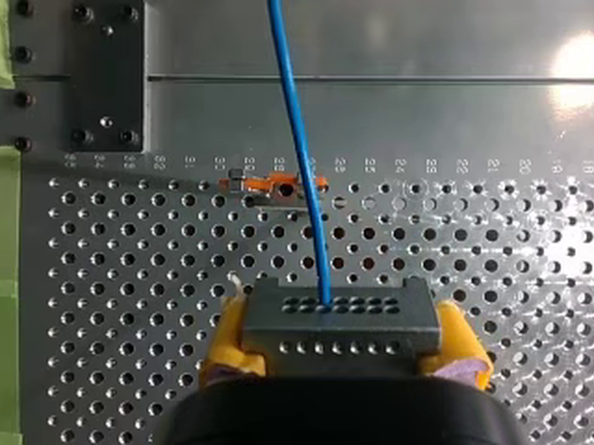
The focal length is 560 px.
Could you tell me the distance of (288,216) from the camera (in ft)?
1.217

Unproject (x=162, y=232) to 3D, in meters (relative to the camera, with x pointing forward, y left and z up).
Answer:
(0.384, 0.091, -0.007)

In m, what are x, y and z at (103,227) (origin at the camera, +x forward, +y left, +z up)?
(0.386, 0.130, -0.003)

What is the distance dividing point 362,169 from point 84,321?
0.696 feet

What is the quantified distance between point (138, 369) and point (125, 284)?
58mm

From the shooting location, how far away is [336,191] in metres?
0.368

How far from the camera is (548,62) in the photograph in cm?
35.5

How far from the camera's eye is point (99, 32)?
14.97 inches

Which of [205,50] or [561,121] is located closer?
[561,121]

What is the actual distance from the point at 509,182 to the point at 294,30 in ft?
0.565

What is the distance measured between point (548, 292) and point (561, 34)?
16.6 cm

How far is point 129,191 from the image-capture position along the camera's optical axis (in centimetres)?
38.2

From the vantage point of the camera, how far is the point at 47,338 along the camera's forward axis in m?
0.386

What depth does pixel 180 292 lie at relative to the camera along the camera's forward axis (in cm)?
37.7

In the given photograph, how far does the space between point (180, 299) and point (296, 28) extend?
19.4 centimetres

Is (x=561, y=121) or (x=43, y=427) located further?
(x=43, y=427)

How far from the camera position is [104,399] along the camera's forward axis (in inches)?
15.04

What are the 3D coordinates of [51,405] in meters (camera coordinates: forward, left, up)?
(0.386, 0.165, -0.123)

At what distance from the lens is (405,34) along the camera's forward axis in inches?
14.33

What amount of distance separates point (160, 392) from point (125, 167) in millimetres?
152
